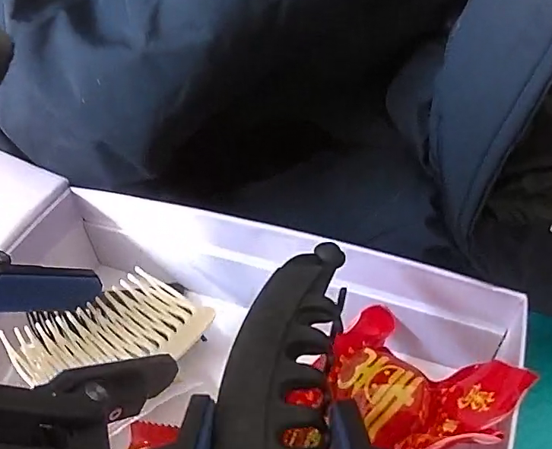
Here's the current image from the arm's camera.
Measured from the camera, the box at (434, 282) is 6.4 in away.
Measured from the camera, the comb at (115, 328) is 7.2 in away.
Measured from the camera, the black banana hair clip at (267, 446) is 3.6 in away.
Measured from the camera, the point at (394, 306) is 6.9 in away.
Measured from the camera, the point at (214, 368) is 7.7 in away.
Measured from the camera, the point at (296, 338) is 4.6 in away.
